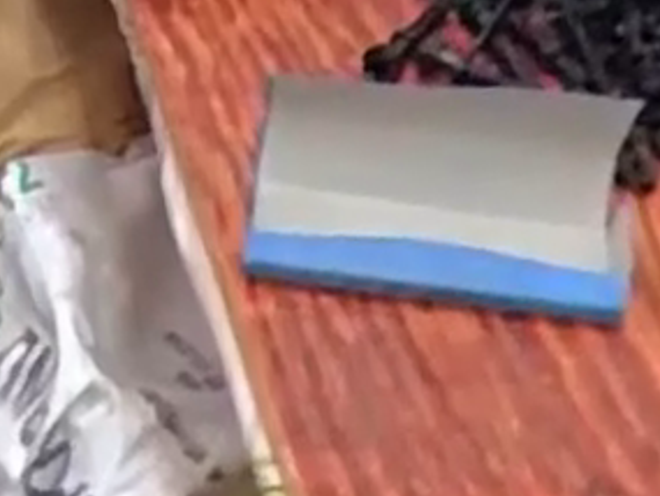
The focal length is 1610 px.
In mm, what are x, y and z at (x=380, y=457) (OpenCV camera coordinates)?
(20, 81, 624)

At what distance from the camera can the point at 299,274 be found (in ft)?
2.28

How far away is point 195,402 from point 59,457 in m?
0.10

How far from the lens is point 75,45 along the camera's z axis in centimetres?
131.8

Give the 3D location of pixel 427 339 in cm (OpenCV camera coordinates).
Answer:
(4.1, 3.9, 68.6)

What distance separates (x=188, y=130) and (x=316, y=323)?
0.476 ft

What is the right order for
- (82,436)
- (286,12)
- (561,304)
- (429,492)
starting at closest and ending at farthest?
(429,492)
(561,304)
(286,12)
(82,436)

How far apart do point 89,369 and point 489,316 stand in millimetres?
385

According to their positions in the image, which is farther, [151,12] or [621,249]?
[151,12]

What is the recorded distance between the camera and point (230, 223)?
717mm

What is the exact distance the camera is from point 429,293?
0.69 m

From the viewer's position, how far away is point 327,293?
694 mm

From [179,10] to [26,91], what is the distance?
497 mm

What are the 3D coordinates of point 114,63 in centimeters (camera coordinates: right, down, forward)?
(-17.7, -15.2, 132.6)

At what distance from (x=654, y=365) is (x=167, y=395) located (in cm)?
40.8

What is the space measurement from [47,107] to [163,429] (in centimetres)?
42.6

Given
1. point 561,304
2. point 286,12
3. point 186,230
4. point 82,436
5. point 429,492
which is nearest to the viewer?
point 429,492

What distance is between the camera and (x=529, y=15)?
86.1cm

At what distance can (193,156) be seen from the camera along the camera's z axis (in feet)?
2.52

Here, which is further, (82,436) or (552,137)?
(82,436)

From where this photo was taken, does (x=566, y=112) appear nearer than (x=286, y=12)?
Yes

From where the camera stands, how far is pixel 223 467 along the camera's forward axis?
0.98m

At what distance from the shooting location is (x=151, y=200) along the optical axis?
119.6cm
